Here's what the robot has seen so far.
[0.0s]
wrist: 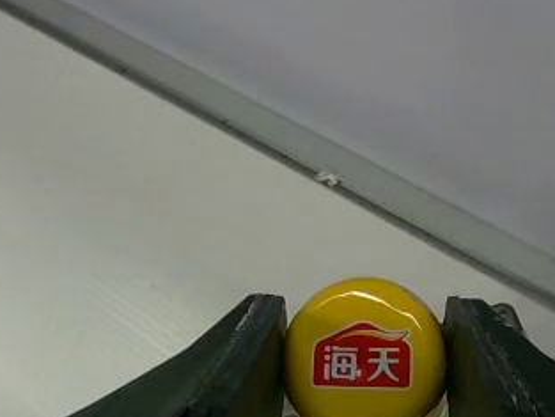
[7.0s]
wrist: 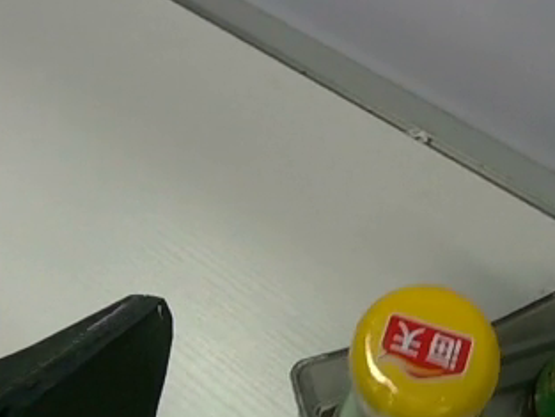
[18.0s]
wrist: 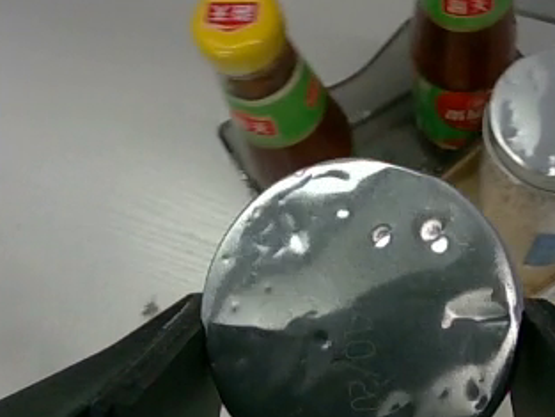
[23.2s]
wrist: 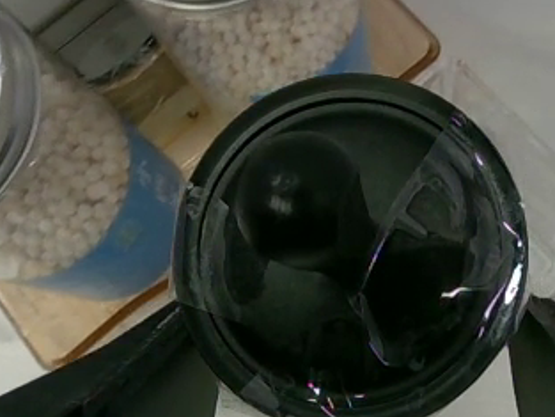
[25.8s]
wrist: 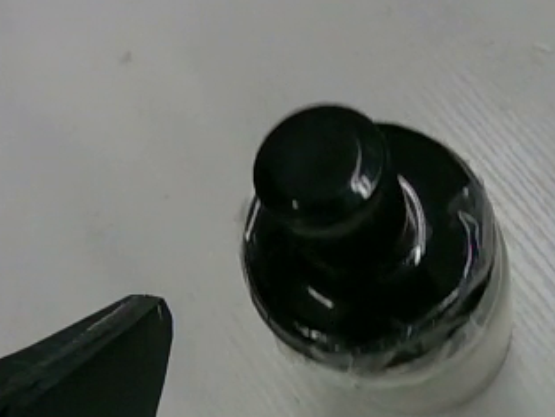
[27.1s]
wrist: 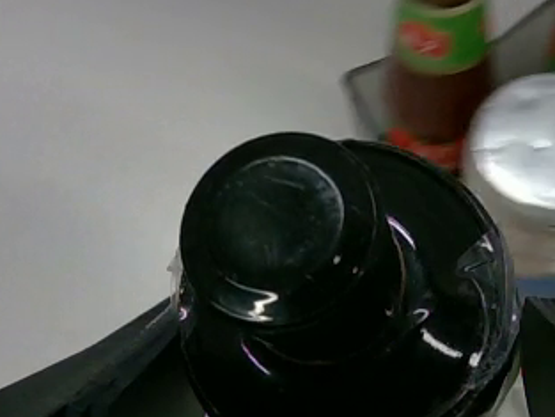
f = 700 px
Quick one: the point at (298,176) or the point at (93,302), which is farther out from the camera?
The point at (93,302)
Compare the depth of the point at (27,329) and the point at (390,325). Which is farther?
The point at (27,329)
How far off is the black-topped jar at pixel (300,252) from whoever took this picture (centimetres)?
9 cm
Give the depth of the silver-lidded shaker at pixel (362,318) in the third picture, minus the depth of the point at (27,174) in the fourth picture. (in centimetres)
-4 cm
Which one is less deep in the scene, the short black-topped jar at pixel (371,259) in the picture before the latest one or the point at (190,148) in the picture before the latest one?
The short black-topped jar at pixel (371,259) in the picture before the latest one
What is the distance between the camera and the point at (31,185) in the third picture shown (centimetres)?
47 cm
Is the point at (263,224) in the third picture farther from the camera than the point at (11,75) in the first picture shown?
Nope
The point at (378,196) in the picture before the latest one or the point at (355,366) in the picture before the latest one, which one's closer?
The point at (378,196) in the picture before the latest one
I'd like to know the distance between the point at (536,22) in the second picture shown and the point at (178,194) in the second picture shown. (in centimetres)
21 cm
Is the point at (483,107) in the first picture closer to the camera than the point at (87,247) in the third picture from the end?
Nope
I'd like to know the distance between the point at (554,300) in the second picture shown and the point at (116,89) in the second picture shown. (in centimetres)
29 cm
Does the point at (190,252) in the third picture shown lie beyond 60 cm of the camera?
Nope
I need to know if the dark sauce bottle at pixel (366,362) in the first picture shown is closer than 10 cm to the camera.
Nope
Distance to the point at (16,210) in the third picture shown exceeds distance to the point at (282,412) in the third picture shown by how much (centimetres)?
35 cm
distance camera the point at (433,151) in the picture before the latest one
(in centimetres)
15 cm
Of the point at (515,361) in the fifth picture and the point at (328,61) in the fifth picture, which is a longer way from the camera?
The point at (328,61) in the fifth picture
